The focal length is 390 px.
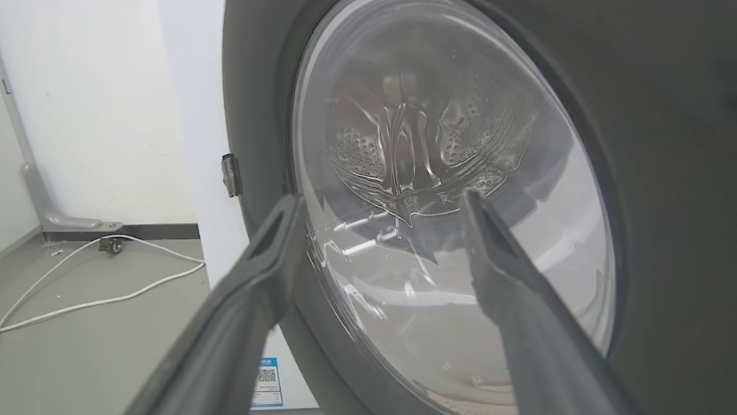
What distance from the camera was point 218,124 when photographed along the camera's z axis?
17.57 inches

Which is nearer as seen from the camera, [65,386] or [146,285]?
[65,386]

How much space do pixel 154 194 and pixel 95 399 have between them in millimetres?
572

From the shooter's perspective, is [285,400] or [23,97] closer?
[285,400]

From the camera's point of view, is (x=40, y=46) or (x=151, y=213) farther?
(x=151, y=213)

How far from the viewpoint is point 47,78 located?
0.99 meters

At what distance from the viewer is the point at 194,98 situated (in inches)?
17.17

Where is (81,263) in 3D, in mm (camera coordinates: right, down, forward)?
(-786, 152, 1115)

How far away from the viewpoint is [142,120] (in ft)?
3.43

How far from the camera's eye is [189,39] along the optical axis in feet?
1.34

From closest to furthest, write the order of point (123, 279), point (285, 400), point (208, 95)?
point (208, 95) < point (285, 400) < point (123, 279)

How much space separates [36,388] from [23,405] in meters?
0.04

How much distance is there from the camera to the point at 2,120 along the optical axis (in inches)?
39.50

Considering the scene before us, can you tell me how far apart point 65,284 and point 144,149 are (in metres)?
0.39

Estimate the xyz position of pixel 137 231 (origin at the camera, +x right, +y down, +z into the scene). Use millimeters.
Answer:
(-680, 71, 1197)

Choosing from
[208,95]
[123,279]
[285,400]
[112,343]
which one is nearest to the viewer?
[208,95]

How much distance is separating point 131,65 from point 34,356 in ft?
2.23

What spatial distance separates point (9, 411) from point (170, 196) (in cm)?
59.0

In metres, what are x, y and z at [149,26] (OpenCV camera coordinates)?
(-0.524, -0.431, 0.930)

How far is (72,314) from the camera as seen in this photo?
942 millimetres

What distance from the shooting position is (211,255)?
0.53m

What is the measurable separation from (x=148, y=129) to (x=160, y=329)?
0.52m

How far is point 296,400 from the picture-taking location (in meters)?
0.66
